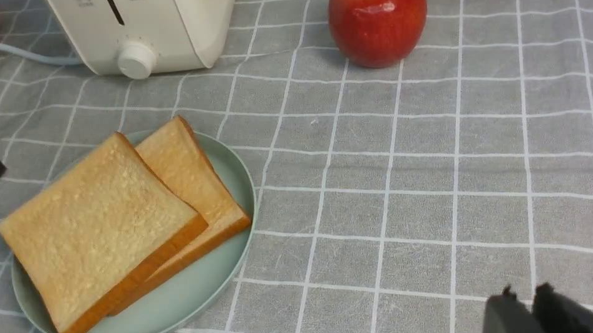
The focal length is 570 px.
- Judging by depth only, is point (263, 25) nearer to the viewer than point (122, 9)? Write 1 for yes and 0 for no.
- 0
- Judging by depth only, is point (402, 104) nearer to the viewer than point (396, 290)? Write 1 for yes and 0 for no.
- 0
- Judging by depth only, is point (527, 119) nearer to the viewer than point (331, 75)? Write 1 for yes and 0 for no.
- 1
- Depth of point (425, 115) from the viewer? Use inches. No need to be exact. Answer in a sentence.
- I'd estimate 18 inches.
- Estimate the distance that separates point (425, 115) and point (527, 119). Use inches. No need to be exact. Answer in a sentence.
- I'd say 3 inches.
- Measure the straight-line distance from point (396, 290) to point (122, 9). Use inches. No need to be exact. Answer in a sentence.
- It's about 12 inches.
